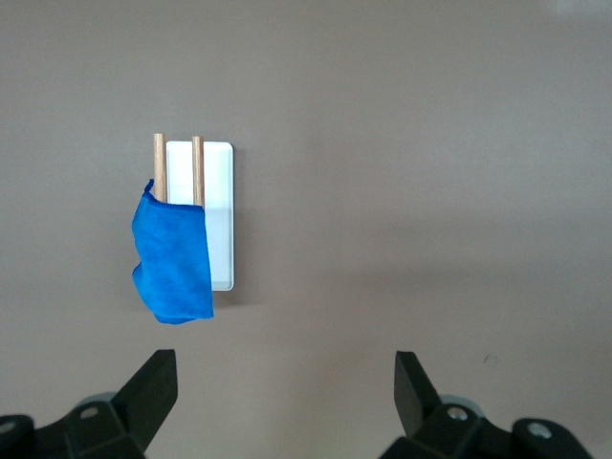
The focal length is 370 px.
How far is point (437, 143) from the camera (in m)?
0.607
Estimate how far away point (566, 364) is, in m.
0.668
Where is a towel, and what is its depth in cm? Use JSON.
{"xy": [170, 276], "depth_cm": 46.9}
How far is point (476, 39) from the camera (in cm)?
58.8
